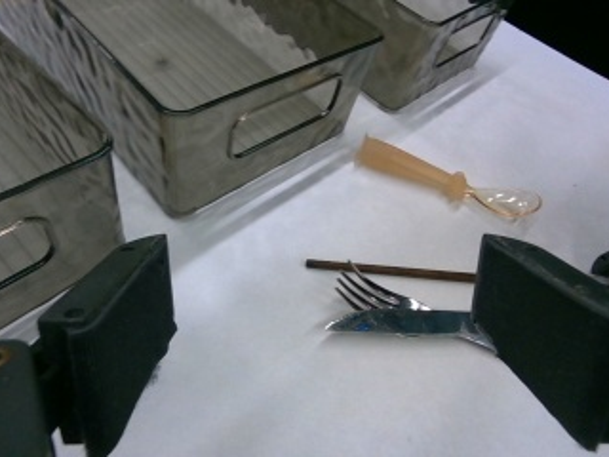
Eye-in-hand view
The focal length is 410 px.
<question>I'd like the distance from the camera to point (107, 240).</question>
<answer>That's 7.5 inches.</answer>
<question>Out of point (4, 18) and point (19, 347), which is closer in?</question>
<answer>point (19, 347)</answer>
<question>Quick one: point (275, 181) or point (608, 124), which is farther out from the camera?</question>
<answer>Point (608, 124) lies farther out.</answer>
